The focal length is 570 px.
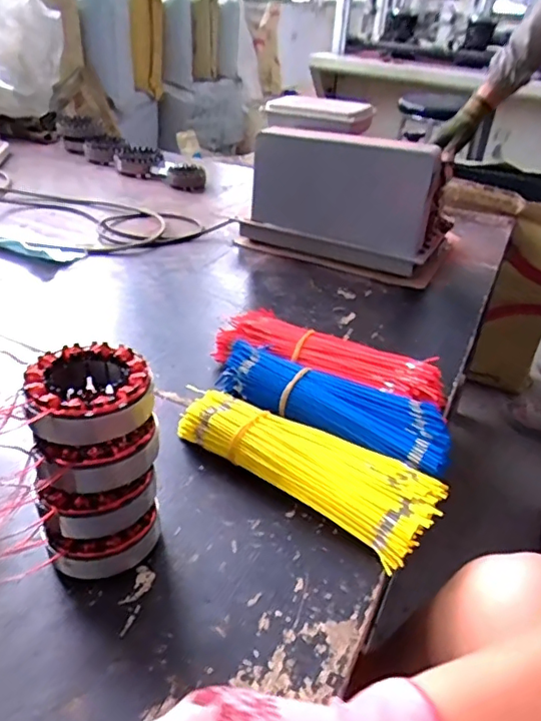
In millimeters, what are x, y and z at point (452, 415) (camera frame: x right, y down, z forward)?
(485, 146, 1510)

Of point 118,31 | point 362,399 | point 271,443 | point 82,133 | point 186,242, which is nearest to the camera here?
point 271,443

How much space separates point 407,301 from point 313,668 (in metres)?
0.600

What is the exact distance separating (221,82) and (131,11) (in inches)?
26.77

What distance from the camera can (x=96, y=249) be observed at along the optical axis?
3.100 ft

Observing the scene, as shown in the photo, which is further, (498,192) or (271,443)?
(498,192)

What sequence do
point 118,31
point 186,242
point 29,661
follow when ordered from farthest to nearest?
point 118,31
point 186,242
point 29,661

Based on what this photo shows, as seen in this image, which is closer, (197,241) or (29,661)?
(29,661)

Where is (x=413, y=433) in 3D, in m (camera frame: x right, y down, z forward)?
(0.134, 0.068, 0.532)

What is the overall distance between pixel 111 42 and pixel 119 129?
27.0cm

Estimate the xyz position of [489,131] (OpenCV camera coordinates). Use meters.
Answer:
(0.906, -0.947, 2.341)

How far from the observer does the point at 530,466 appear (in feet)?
4.491

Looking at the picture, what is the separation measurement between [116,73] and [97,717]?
79.76 inches

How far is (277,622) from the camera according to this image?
40.7 cm

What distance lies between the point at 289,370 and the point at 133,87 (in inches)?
70.81

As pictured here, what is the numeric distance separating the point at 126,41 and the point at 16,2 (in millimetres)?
470

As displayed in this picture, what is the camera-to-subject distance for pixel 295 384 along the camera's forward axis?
0.572 m

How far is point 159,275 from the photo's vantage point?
2.919ft

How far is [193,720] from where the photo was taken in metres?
0.242

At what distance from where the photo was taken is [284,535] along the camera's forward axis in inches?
18.65

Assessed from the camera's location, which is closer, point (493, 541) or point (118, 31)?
point (493, 541)

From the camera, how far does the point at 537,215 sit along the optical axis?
119.5 cm

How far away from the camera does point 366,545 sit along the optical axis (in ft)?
1.523
